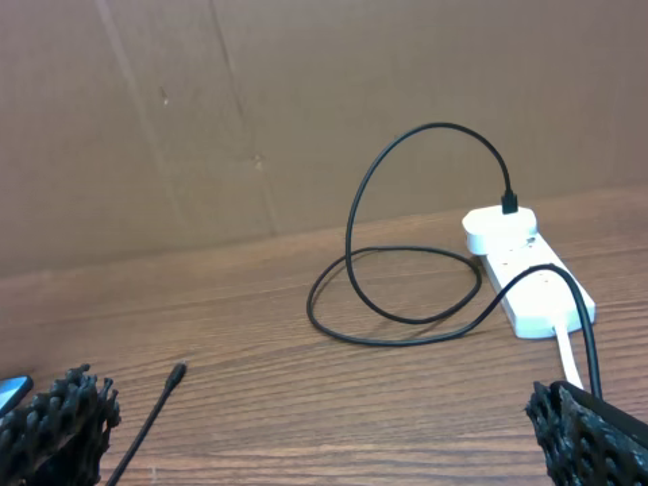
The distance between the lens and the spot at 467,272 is 46.7 cm.
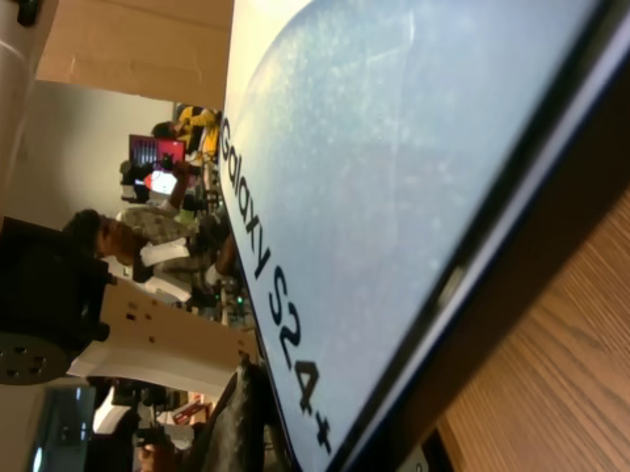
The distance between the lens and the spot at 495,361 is 38.1 cm.
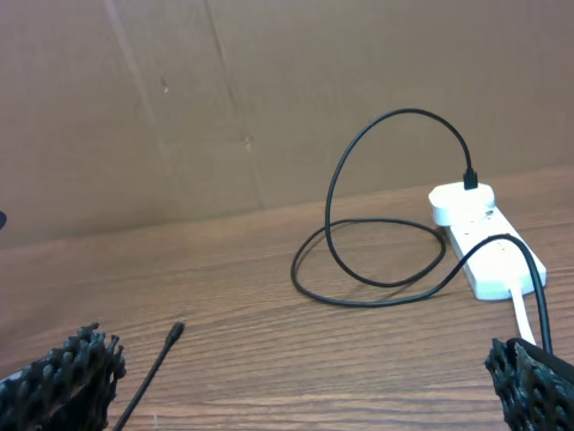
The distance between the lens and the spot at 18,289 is 60.9 cm.
